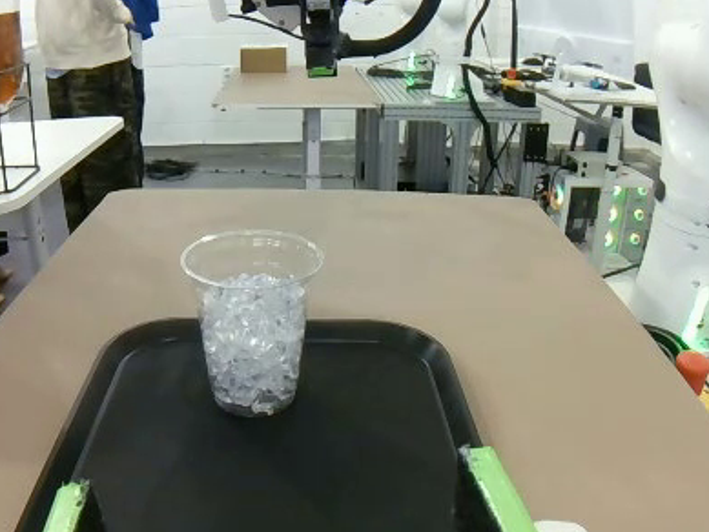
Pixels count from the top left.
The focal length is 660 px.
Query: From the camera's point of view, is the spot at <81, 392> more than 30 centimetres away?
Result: yes
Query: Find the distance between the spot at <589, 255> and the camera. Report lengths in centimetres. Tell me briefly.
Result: Depth: 276 centimetres.
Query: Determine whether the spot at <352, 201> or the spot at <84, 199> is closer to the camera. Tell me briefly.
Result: The spot at <352, 201> is nearer.
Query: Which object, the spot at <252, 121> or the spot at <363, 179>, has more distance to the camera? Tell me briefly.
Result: It would be the spot at <252, 121>.
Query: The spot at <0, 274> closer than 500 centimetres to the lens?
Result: yes
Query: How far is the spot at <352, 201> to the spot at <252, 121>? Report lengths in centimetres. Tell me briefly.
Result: Around 370 centimetres.
